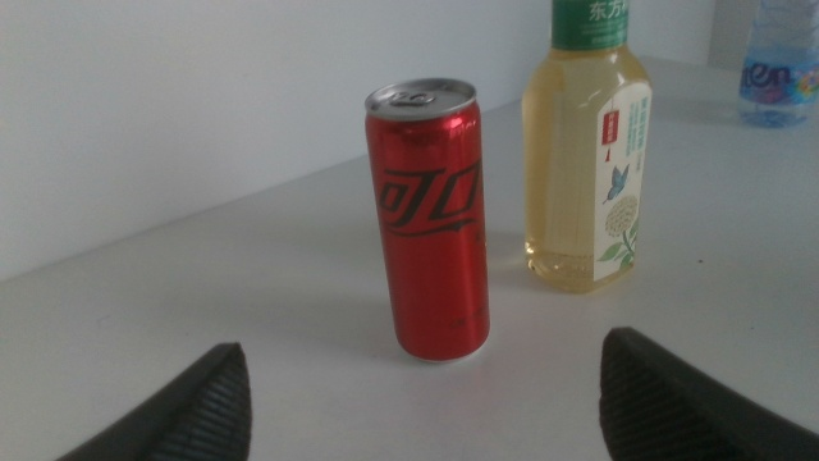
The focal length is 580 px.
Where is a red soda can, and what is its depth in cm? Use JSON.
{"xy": [431, 220], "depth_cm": 28.2}
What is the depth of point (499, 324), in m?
0.37
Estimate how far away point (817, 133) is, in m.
0.54
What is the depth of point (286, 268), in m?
0.46
